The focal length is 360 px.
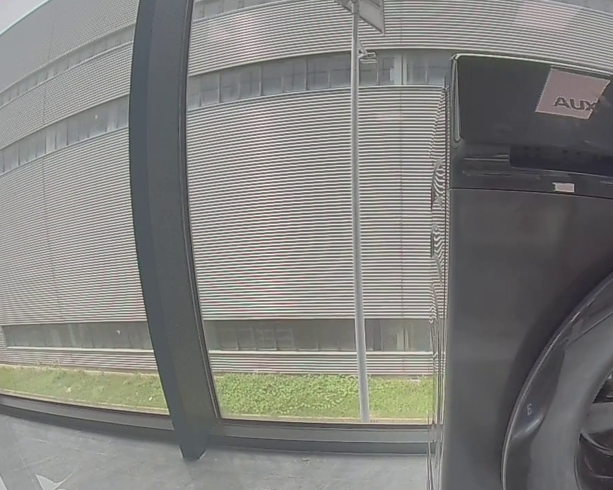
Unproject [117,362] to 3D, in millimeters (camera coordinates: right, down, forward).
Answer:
(-722, 391, 1271)

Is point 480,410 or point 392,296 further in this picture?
point 392,296

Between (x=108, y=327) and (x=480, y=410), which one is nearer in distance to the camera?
(x=480, y=410)

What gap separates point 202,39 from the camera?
3.492 feet

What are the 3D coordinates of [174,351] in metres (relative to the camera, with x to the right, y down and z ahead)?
(-0.388, 0.284, 1.003)

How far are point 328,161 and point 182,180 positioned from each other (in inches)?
16.94

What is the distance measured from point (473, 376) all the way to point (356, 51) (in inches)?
35.44

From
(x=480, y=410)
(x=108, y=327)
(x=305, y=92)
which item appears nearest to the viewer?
(x=480, y=410)

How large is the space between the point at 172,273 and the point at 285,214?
35.5 cm

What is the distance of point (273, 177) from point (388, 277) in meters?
0.419

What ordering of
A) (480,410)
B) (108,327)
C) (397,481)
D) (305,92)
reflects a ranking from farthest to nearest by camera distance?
(108,327) > (305,92) > (397,481) > (480,410)

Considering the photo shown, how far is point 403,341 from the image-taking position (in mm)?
948

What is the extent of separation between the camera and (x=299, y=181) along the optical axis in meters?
1.007

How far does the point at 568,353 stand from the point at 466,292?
0.106 m

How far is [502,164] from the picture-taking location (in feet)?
0.886

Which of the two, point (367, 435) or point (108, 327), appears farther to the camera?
point (108, 327)

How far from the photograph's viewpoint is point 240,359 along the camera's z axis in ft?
3.613

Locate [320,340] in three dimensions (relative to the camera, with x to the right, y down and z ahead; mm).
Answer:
(36, 274, 1021)

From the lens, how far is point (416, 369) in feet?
3.090

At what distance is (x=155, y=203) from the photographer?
0.983 m

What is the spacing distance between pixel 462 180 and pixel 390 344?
0.762 meters

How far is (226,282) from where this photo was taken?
1091 mm

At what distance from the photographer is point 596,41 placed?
29.19 inches
